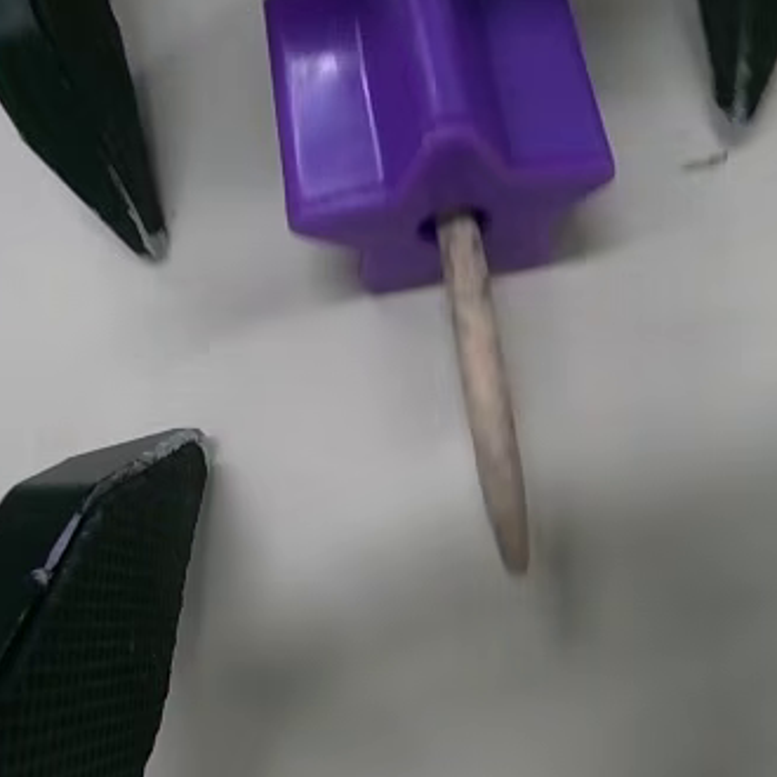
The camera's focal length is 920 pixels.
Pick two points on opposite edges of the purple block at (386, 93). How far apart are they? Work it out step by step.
Physical span ≈ 3.3 cm
Edges: (277, 112), (583, 60)
Span in the image = √((583 - 277)² + (112 - 60)²) = 310 px
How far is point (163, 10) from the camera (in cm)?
12.5
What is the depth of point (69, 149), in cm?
10.3
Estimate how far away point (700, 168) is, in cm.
11.3
